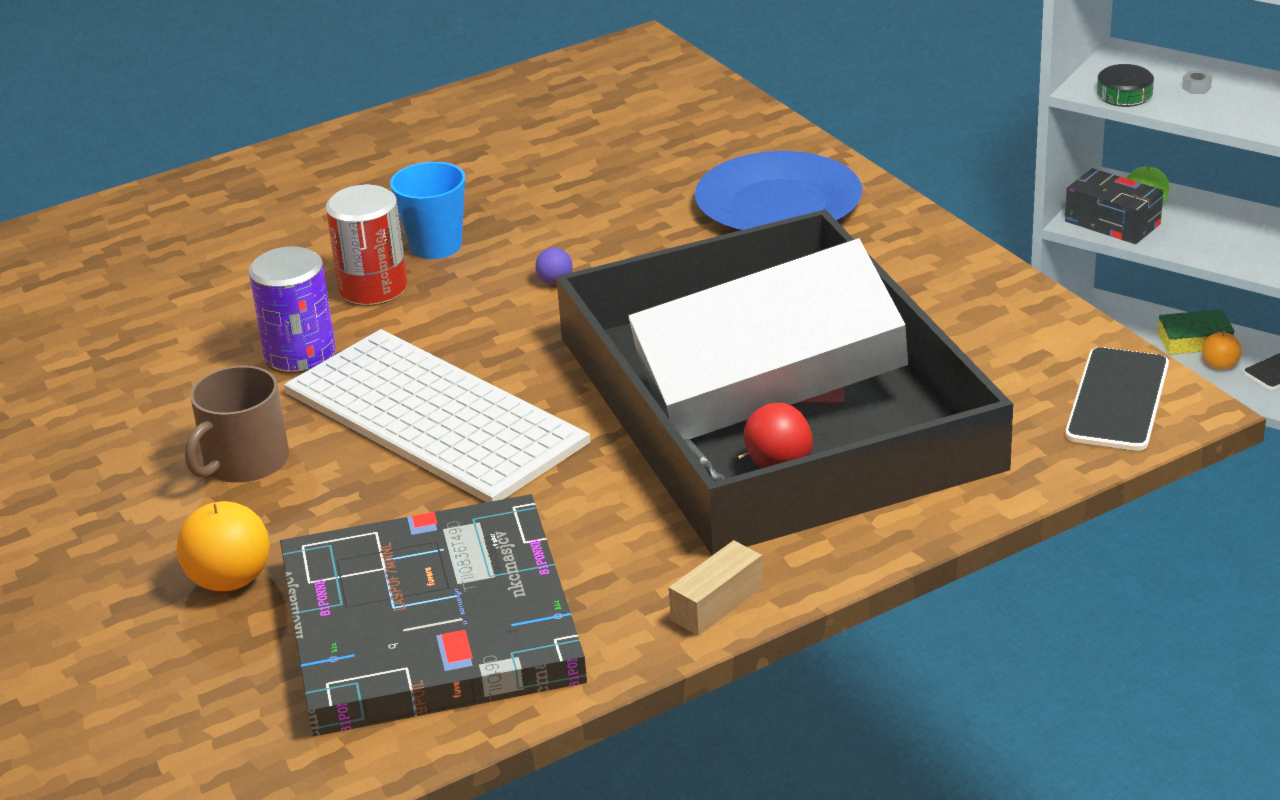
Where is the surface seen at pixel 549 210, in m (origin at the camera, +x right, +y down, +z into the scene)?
(-0.102, -0.214, 2.569)

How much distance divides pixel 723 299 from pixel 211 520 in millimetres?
534

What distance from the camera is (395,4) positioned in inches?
202.69

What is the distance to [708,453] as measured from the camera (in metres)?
2.159

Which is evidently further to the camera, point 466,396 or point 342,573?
point 466,396

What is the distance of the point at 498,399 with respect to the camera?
2.230m

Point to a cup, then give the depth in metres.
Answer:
[431, 207], 2.446 metres

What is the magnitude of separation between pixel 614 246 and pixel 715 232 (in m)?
0.113

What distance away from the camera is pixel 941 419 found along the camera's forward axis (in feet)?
6.755

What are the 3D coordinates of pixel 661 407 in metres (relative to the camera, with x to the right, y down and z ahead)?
(0.021, 0.007, 2.174)

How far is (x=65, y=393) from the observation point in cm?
231.4

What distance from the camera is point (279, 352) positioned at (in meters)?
2.306

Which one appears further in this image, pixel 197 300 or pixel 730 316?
pixel 197 300

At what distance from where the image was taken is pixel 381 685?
1.870 metres

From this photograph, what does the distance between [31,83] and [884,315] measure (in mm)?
3227

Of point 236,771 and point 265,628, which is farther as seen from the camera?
point 265,628

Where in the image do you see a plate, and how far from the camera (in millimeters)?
(776, 188), 2573 millimeters

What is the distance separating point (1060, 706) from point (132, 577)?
1.498 metres

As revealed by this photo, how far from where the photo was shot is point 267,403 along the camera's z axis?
214.0 cm
